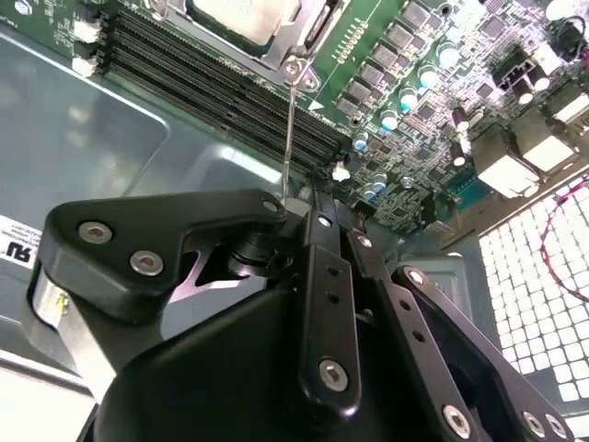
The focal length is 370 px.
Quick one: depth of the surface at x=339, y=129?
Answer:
0.207 meters.
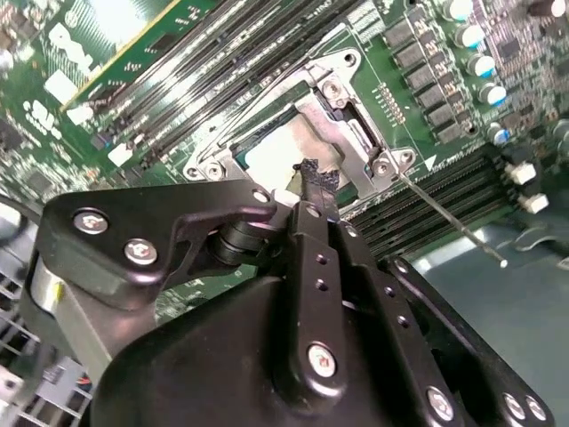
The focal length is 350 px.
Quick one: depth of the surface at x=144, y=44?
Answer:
0.129 meters.
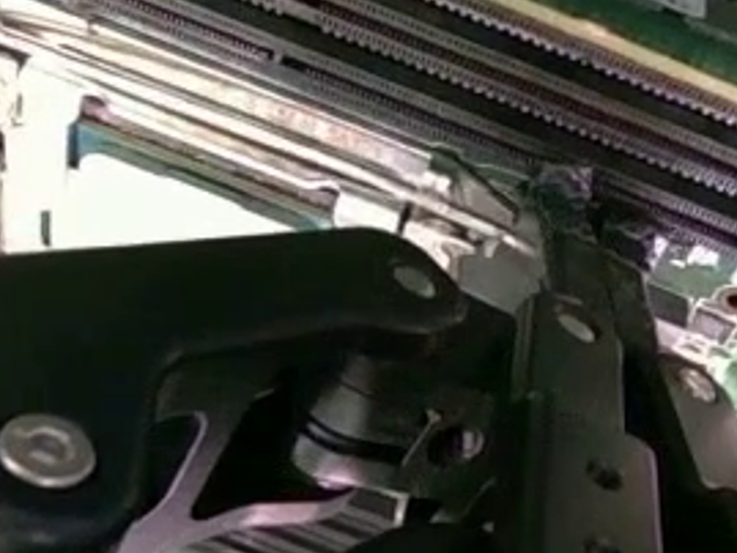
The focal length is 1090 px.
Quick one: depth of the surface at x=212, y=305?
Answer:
0.095 meters.
